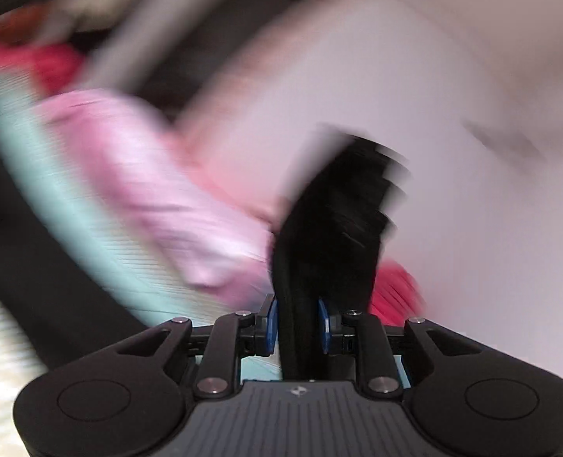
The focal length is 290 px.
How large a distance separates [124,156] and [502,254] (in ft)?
5.402

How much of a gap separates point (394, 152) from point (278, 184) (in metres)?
0.592

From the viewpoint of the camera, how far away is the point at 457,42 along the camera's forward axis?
1.175 m

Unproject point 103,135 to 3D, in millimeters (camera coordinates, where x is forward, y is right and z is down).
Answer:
(787, -588, -304)

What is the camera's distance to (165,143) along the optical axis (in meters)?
1.027

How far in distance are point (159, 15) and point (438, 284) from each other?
236.9cm

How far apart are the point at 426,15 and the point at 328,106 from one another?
93.6 cm

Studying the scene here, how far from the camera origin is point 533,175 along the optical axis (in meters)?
1.056

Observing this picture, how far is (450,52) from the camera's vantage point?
1.194 meters

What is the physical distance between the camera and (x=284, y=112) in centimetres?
138.9

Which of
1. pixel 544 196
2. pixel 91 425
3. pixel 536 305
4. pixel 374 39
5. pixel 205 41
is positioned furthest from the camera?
pixel 205 41

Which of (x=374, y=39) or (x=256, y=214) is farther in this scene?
(x=374, y=39)

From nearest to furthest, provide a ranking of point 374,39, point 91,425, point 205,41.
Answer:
point 91,425 → point 374,39 → point 205,41

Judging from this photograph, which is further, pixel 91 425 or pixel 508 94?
pixel 508 94

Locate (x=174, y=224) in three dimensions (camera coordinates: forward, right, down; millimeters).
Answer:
(759, -292, -12)

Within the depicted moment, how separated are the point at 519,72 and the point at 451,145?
647 millimetres

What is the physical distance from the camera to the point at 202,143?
1451 mm

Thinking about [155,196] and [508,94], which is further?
[508,94]

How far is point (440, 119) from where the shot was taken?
4.108ft

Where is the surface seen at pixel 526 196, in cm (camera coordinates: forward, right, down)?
(110.1, 126.4, -16.7)

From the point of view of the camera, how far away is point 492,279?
1050mm

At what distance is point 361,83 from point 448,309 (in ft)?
3.940

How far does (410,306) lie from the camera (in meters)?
1.160
